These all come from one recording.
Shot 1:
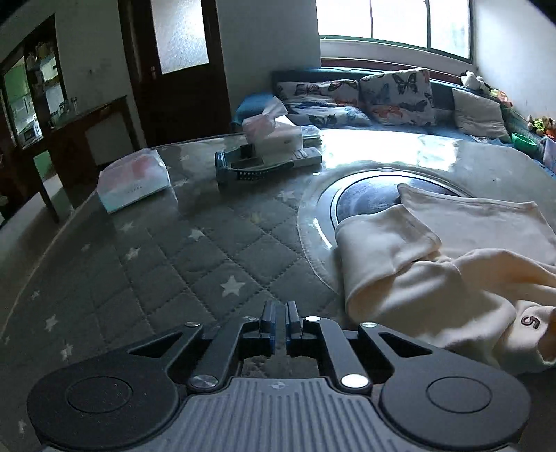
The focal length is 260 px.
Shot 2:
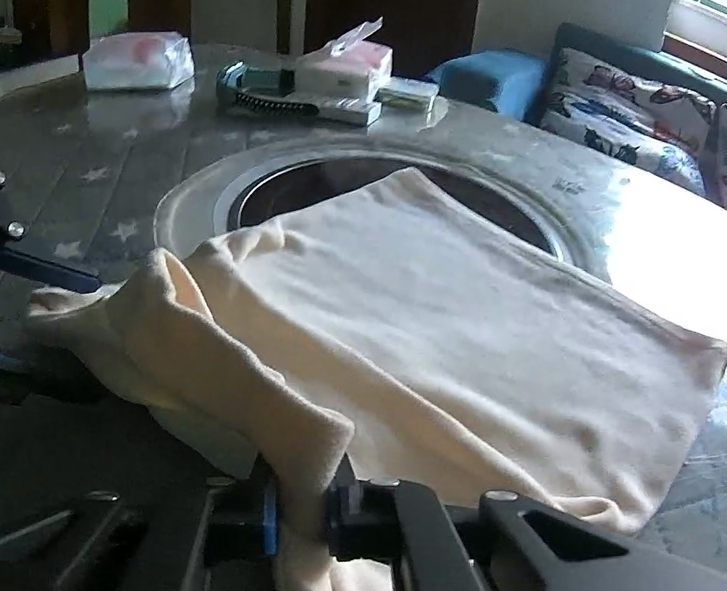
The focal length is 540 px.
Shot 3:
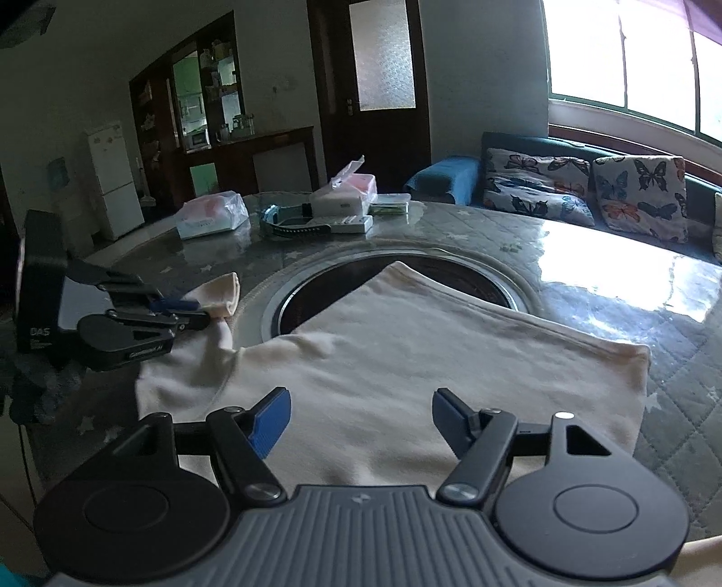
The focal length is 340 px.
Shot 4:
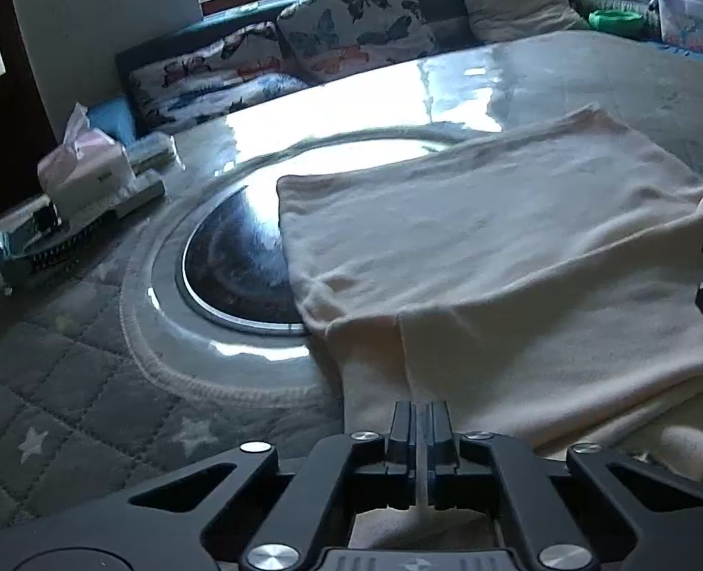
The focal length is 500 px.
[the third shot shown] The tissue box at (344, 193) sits 512 mm from the camera.
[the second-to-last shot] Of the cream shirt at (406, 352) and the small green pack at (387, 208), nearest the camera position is the cream shirt.
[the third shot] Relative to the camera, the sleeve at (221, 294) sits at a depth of 338 mm.
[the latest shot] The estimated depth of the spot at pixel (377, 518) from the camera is 157 mm.
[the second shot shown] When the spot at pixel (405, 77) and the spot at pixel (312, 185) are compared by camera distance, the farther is the spot at pixel (405, 77).
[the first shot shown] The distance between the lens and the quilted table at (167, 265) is 270 mm.
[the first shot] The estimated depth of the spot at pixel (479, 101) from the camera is 1488 mm.
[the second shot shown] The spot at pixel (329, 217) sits 369 mm from the camera.
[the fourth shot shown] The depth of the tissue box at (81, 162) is 423 mm.
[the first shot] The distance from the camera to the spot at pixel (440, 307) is 180 mm.
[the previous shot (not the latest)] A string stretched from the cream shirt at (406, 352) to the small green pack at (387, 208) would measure 358 mm.
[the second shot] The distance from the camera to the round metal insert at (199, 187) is 399 mm.
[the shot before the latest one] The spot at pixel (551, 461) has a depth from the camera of 60 mm.
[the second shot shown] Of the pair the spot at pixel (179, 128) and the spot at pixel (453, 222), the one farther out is the spot at pixel (179, 128).
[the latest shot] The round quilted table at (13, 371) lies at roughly 281 mm from the camera.
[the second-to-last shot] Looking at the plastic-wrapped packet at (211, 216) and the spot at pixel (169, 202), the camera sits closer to the plastic-wrapped packet at (211, 216).
